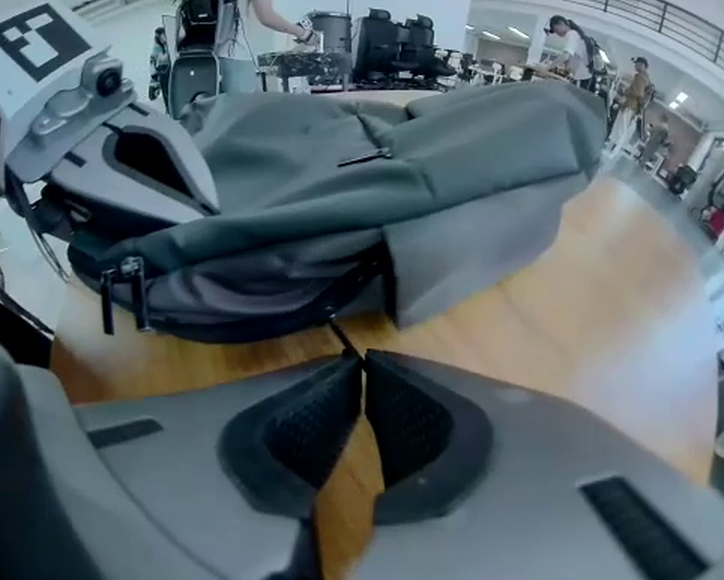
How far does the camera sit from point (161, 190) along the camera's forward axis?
93 millimetres

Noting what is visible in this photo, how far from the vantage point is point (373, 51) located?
1949mm

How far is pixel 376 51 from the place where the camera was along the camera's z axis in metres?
1.95

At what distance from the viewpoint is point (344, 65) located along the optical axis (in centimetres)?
108.6

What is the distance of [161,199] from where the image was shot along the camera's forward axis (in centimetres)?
9.3

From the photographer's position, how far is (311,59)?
3.196ft
